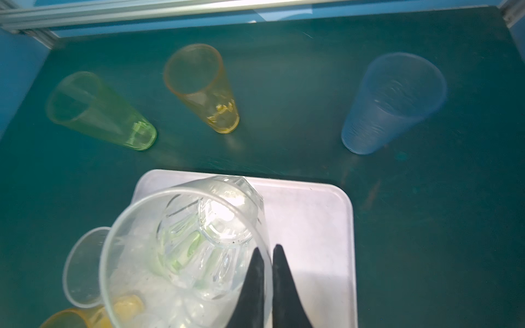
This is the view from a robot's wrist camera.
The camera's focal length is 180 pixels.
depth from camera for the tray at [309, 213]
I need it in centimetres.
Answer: about 30.6 cm
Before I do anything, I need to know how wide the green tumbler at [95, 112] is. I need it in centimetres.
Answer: about 7.5 cm
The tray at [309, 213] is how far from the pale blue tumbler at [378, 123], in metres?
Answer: about 0.163 m
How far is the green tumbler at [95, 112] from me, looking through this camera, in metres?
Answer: about 0.266 m
